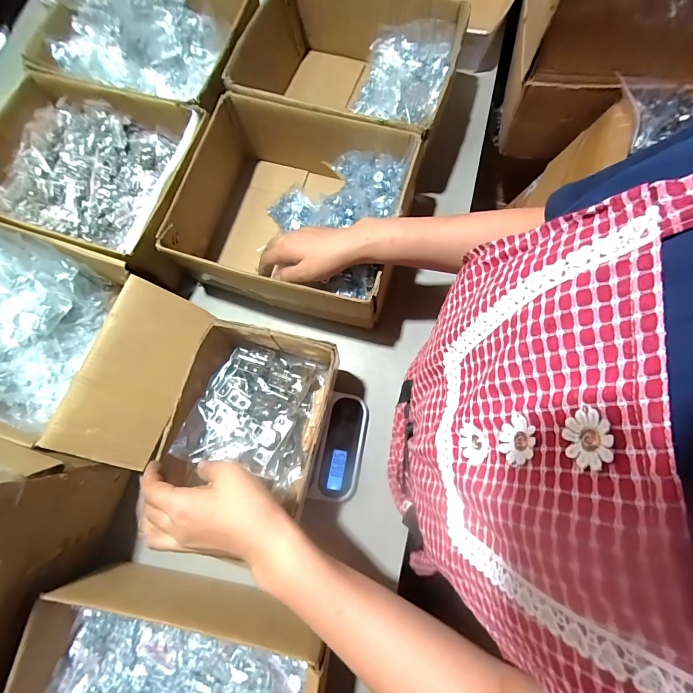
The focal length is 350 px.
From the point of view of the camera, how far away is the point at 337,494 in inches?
19.06

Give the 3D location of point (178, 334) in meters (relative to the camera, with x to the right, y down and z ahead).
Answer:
(-0.232, -0.016, 0.489)

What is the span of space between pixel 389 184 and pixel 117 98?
17.56 inches

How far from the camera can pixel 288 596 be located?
0.28m

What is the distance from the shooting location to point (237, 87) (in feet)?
1.73

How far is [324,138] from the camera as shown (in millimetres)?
537

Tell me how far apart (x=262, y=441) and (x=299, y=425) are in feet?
0.18

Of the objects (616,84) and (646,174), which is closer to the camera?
(646,174)

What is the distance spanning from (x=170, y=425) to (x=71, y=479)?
13.1 cm

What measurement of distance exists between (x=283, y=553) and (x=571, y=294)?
281mm

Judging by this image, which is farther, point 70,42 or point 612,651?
point 70,42

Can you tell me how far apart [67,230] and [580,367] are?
0.71 m

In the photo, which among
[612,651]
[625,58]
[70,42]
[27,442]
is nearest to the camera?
[612,651]

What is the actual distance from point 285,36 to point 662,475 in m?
0.82

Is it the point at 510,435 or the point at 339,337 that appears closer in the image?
the point at 510,435

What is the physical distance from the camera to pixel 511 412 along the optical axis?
0.710 ft

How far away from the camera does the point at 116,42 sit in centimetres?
60.6

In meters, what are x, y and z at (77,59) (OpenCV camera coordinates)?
(-0.461, -0.492, 0.606)

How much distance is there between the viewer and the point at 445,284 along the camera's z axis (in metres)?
0.55

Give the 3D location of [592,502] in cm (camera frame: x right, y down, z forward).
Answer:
(11.3, 7.2, 16.3)

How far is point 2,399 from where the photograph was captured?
48.6 centimetres

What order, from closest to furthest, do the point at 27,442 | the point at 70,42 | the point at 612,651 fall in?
the point at 612,651, the point at 27,442, the point at 70,42

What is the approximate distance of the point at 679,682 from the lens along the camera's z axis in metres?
0.12
